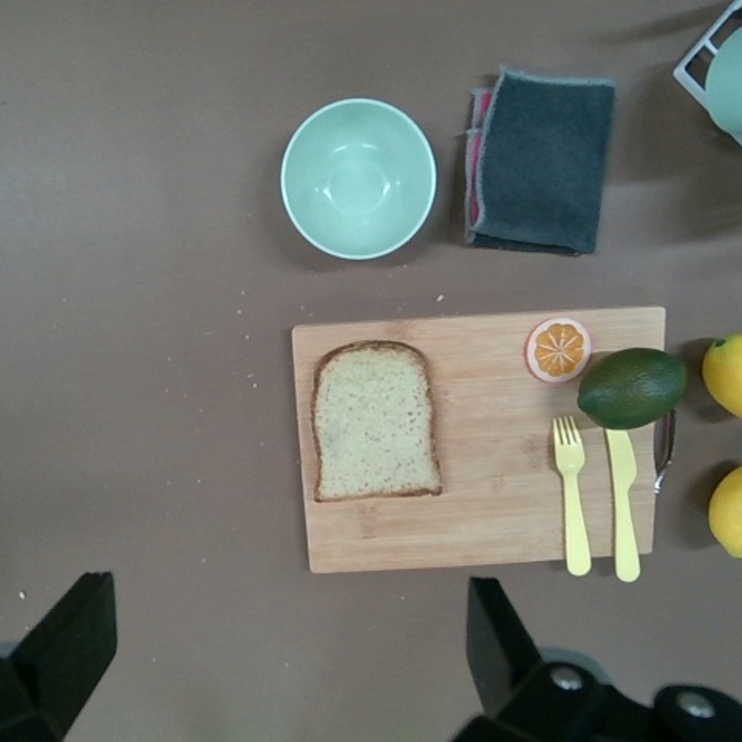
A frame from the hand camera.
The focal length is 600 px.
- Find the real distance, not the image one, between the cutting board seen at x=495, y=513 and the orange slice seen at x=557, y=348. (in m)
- ~0.164 m
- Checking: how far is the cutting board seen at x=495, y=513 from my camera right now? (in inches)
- Around 22.1 in.
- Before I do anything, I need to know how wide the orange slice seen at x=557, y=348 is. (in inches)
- Somewhere near 2.2 in.
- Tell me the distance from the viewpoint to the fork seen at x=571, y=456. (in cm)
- Approximately 53.6 cm.
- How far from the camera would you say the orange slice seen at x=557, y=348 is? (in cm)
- The depth is 52.3 cm.
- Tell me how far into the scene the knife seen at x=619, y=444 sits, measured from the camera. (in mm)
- I'd estimate 541 mm.
